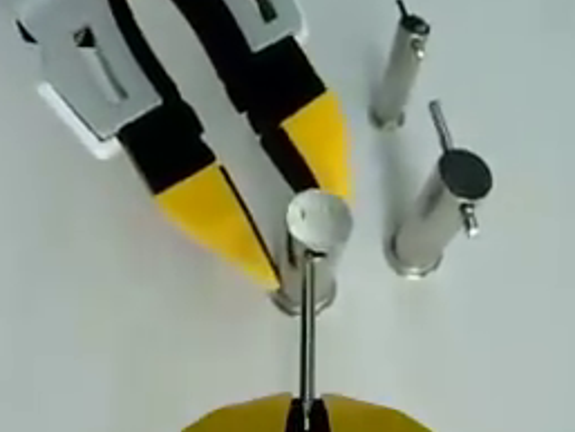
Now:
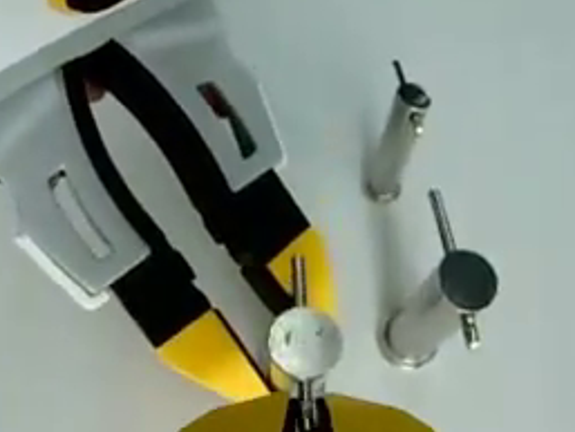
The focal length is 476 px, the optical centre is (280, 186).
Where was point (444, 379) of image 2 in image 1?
[446, 289]
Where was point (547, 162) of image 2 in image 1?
[543, 102]
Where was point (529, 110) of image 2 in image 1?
[526, 56]
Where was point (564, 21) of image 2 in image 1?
out of view
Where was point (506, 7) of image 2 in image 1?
out of view
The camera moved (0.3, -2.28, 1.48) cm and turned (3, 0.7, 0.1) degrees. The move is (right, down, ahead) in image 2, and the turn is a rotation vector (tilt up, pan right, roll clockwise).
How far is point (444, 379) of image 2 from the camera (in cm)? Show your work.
Match in image 1: (446, 289)
Lens distortion: too large to triangulate
Depth by eye ~ 17.0 cm
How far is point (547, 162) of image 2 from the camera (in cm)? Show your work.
Match in image 1: (543, 102)
Lens distortion: too large to triangulate
Depth by eye ~ 23.3 cm
